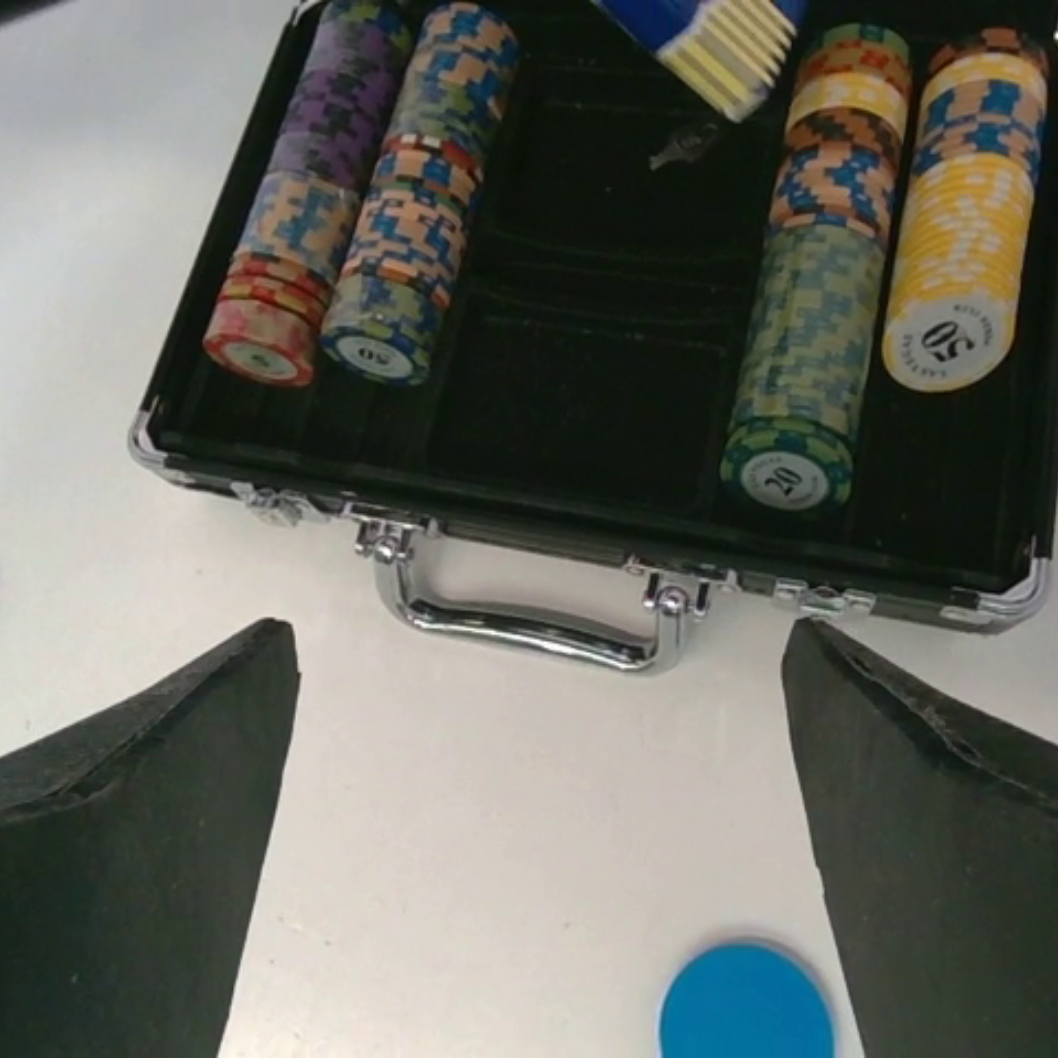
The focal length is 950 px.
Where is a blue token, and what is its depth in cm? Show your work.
Position in the image: (741, 1008)
Edges: (664, 1000), (825, 1000)
Size in the image = 825 - 664 = 161 px
True size ≈ 4.7 cm
Distance = focal length * true size / size in the image = 950 * 4.7 / 161 = 27.7 cm
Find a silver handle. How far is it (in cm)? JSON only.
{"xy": [567, 638], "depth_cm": 31.3}
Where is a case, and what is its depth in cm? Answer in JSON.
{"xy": [547, 452], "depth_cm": 32.9}
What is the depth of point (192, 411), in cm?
34.2
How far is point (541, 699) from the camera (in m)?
0.32
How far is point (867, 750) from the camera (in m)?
0.11
